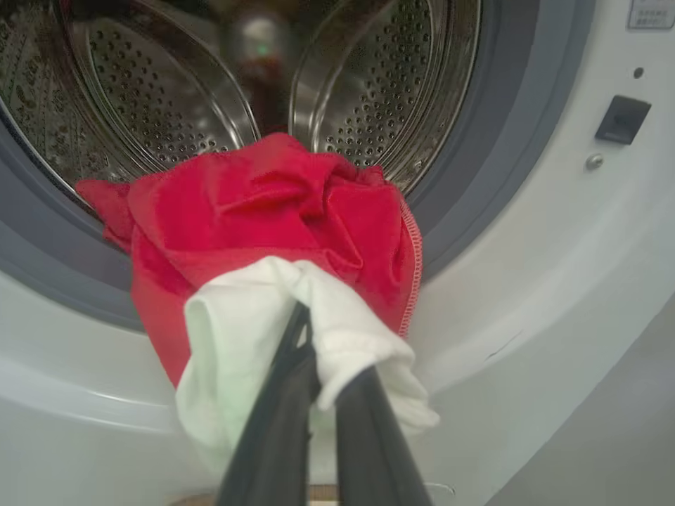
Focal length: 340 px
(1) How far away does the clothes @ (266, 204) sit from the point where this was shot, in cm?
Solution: around 18.5 centimetres
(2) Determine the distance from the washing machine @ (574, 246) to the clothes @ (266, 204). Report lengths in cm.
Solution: around 17.6 centimetres
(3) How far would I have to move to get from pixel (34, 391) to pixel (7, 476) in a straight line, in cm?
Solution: around 12.9 centimetres
